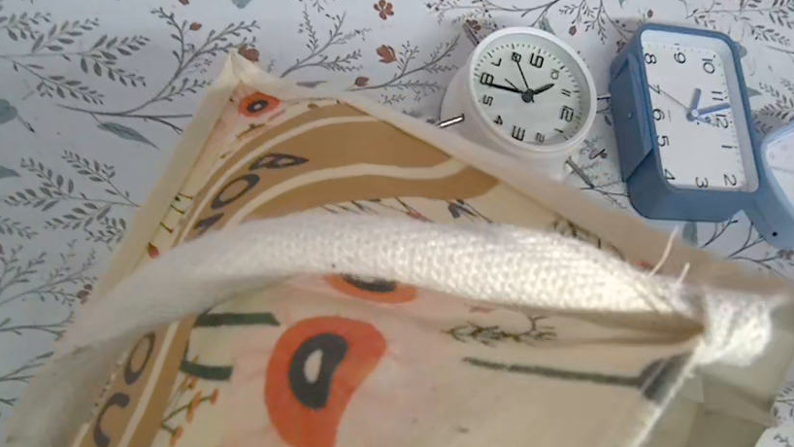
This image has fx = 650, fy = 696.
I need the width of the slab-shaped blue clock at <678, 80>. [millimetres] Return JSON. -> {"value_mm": 115}
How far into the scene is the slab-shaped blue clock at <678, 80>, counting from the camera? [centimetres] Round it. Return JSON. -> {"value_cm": 52}
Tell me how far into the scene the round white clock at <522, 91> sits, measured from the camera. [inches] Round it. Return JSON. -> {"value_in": 18}
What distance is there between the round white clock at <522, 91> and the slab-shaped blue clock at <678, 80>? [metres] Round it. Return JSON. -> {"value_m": 0.15}
